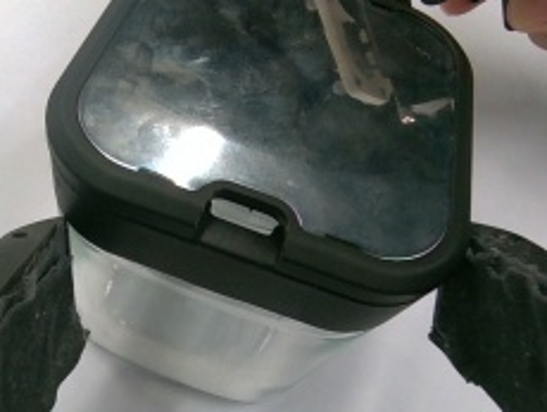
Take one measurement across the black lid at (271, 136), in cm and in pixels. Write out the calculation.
Physical size ≈ 7.0 cm
Edges: (68, 69), (467, 202)
Size in pixels = √((467 - 68)² + (202 - 69)²) = 421 px
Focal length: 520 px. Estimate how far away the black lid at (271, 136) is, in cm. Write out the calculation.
Depth = focal length × physical size / size in pixels = 520 × 7.0 / 421 = 8.6 cm
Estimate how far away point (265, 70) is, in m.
0.09
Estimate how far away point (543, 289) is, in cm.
7.4
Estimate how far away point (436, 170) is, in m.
0.10
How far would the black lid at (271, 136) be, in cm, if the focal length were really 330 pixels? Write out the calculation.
Depth = focal length × physical size / size in pixels = 330 × 7.0 / 421 = 5.5 cm
